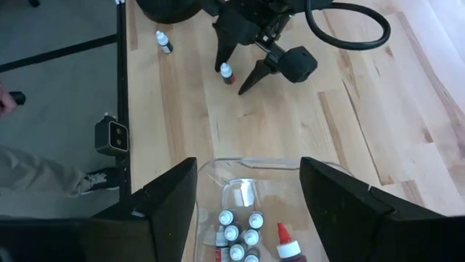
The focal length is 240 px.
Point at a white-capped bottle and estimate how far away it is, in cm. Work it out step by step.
Location: (165, 44)
Edge pixels: (157, 30), (169, 53)
Span in pixels = √((169 - 157)² + (53 - 30)²) = 26 px
Actual span ≈ 4.4 cm
Distance = focal length × actual span / span in pixels = 240 × 4.4 / 26 = 40.6 cm
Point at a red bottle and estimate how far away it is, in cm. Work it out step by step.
Location: (289, 252)
Edge pixels: (278, 250), (295, 240)
Span in pixels = √((295 - 278)² + (250 - 240)²) = 20 px
Actual span ≈ 2.4 cm
Distance = focal length × actual span / span in pixels = 240 × 2.4 / 20 = 28.8 cm
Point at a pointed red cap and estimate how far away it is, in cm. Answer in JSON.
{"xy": [285, 237], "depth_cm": 29.5}
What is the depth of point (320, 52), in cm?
39.3
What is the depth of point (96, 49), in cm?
155.9
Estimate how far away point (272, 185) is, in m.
0.34
